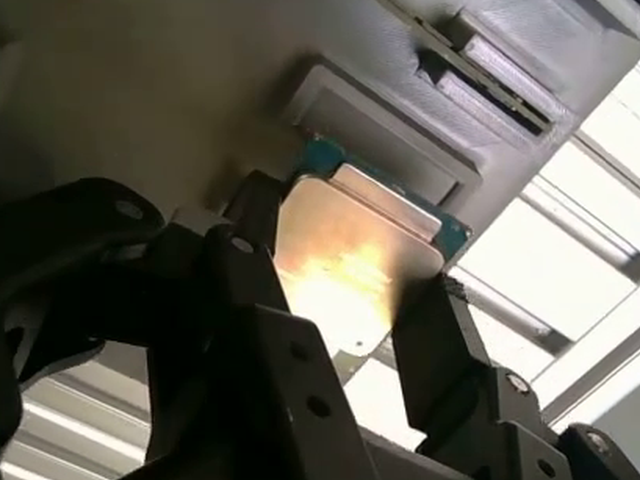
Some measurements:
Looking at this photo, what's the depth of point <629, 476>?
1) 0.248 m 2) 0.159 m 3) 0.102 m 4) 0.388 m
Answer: 3
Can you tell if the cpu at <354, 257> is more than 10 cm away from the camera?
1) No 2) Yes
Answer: 2
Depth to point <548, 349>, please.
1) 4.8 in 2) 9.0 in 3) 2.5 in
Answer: 2
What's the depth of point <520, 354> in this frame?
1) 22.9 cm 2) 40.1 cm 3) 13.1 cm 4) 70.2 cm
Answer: 1
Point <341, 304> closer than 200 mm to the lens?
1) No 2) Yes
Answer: 2
